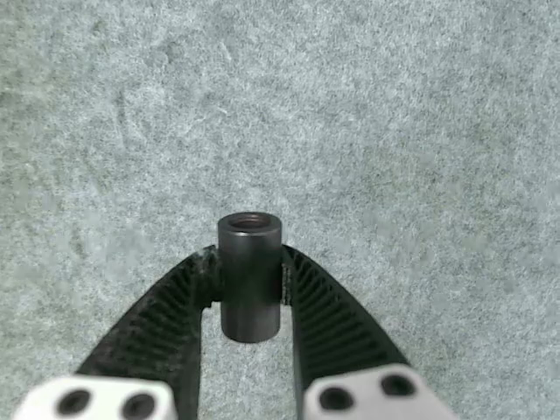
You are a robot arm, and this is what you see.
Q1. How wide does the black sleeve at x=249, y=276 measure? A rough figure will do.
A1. To grasp the black sleeve at x=249, y=276, the gripper must open about 2 centimetres.

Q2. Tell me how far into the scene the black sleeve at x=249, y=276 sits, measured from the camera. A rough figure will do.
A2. Seen from the camera, the black sleeve at x=249, y=276 lies at a depth of 12 centimetres.

